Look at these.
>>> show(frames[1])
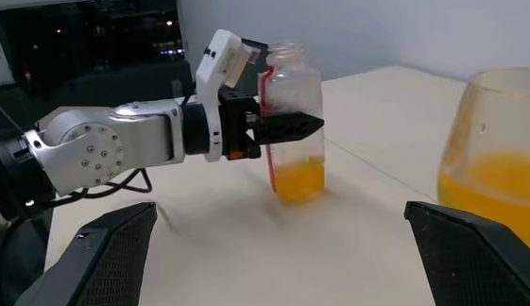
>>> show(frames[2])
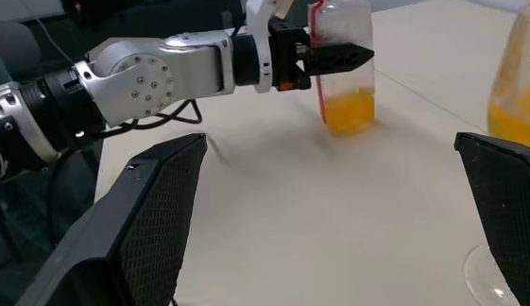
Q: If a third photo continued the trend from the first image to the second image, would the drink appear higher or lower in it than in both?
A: Higher
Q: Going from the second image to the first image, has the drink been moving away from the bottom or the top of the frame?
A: The top
